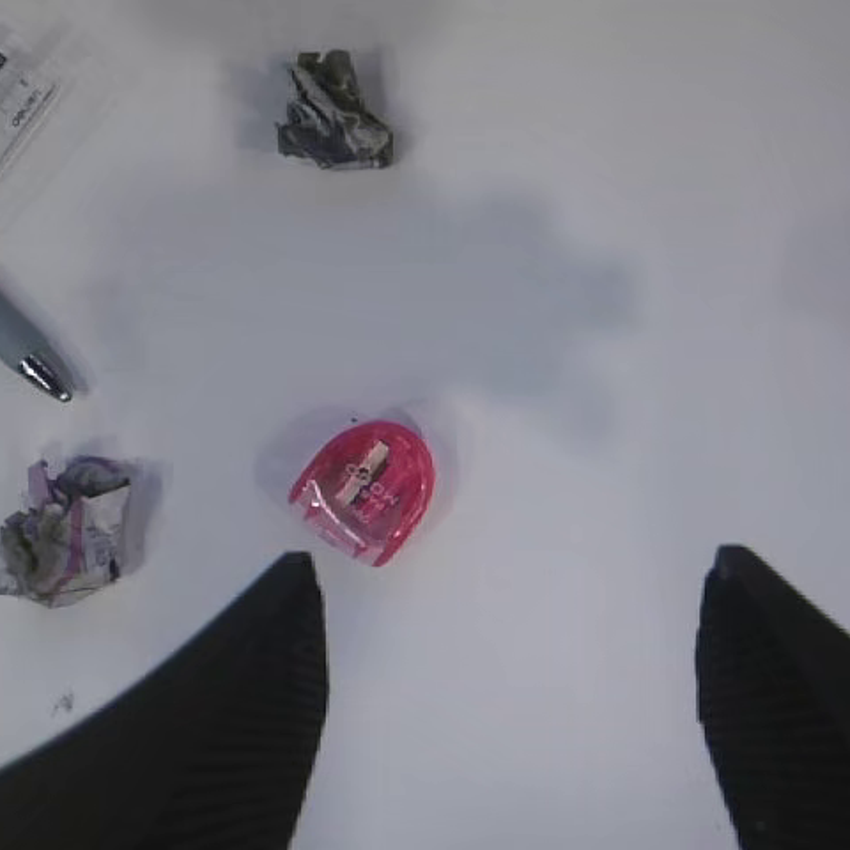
Prompt: What's the z-distance of the red pencil sharpener at (365,487) from the camera? (in inches) Roughly is fine. Return JSON.
Response: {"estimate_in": 10}

Prompt: Checking alignment with the red pencil sharpener at (365,487): does the arm go left or right? Return JSON.
Response: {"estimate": "left"}

